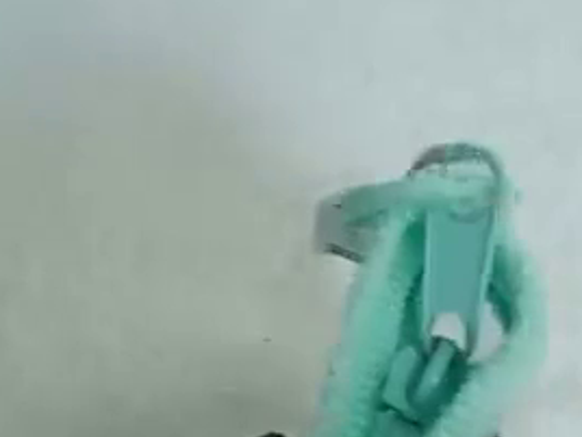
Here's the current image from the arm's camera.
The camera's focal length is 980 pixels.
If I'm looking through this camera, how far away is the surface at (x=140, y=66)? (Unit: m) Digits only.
0.341
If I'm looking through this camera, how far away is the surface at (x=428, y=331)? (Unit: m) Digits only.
0.139
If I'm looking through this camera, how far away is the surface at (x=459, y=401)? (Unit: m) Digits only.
0.136
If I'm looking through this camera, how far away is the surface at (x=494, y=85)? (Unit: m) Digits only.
0.320
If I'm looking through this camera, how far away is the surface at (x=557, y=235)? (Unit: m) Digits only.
0.306
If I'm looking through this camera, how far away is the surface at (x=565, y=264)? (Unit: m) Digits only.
0.303
